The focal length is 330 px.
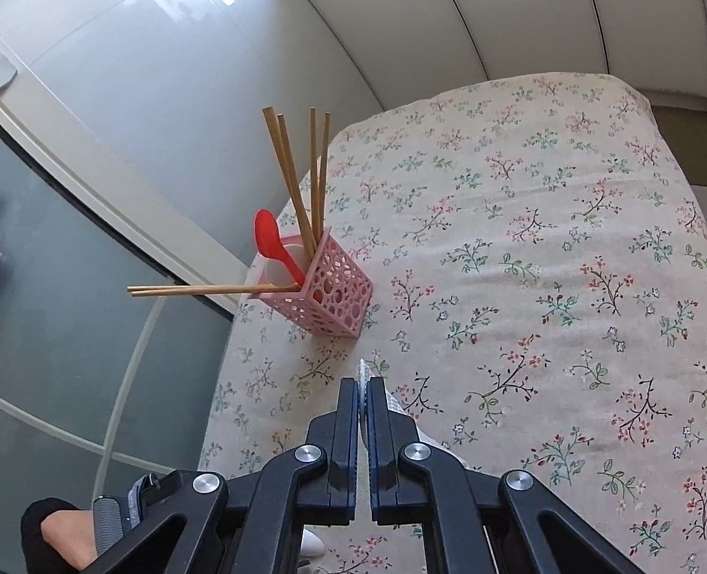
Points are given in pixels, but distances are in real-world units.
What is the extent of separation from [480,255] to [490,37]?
0.829 metres

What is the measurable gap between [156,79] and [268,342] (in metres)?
0.539

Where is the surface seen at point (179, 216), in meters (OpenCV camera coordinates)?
(-0.245, -0.102, 0.409)

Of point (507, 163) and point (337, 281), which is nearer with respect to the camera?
point (337, 281)

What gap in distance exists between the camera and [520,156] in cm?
36.6

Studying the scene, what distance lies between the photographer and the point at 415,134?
1.659ft

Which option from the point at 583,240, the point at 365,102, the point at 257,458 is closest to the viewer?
the point at 583,240

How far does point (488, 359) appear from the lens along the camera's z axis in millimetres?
261

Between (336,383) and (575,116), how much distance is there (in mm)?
483

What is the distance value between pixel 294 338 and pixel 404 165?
30.2cm

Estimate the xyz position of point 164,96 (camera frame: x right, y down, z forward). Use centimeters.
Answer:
(-35.7, -36.4, 46.7)

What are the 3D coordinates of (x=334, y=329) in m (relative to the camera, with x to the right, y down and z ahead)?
(-0.020, 0.045, 0.344)

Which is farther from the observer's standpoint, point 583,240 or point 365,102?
point 365,102

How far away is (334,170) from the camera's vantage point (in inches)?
22.39

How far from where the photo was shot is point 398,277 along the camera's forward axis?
36.1 cm

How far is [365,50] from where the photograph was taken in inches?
34.42

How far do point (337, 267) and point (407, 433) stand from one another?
246 millimetres

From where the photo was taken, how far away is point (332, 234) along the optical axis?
1.542ft

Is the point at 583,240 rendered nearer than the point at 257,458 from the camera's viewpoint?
Yes

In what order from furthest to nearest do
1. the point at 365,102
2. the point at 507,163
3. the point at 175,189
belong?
the point at 365,102, the point at 175,189, the point at 507,163

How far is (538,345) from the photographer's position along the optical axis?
0.796 feet

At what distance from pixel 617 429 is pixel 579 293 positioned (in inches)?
4.90

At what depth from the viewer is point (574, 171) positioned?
309 millimetres
